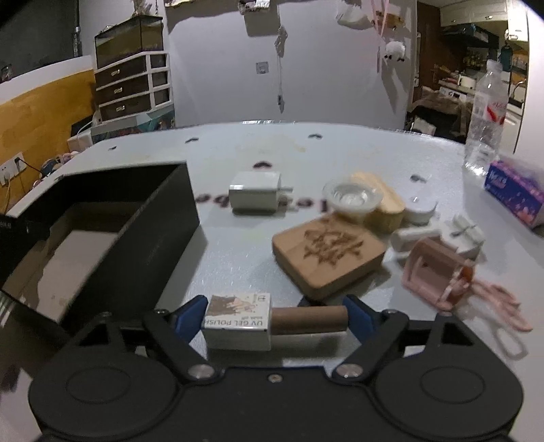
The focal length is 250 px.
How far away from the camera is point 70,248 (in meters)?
0.228

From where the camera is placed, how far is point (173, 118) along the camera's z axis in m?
1.154

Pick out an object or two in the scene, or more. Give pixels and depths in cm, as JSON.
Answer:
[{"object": "gel polish bottle", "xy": [237, 314], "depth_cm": 12.2}]

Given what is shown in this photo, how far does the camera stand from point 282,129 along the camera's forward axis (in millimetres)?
522

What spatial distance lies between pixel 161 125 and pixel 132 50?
426mm

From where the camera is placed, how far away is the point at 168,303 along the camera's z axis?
178 mm

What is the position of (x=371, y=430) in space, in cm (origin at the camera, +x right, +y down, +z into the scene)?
(1.8, 3.8, 3.6)

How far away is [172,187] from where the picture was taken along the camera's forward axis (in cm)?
19.1

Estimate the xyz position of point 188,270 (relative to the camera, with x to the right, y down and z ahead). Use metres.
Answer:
(-0.077, 0.030, 0.206)

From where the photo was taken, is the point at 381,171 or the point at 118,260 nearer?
the point at 118,260

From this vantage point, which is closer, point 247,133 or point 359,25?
point 247,133

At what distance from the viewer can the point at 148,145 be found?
1.684ft

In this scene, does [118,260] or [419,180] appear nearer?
[118,260]

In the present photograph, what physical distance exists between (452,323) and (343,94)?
115.3 cm

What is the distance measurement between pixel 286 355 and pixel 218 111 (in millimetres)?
1237

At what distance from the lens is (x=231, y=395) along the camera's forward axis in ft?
0.155

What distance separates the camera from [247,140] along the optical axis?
46.8 centimetres

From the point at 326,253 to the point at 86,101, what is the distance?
1.618 m
